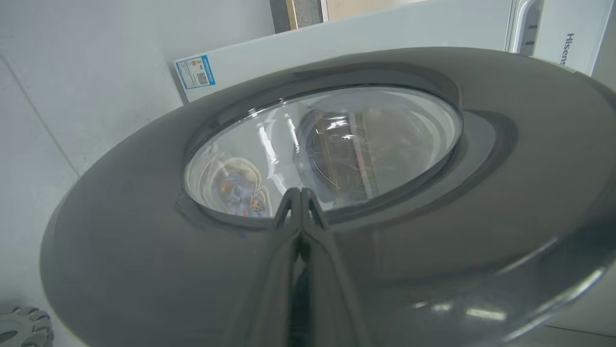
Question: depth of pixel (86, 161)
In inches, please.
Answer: 19.4

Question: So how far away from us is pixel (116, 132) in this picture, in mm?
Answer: 543

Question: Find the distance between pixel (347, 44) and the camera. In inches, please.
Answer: 16.3

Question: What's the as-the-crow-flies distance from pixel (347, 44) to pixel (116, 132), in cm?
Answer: 55.1

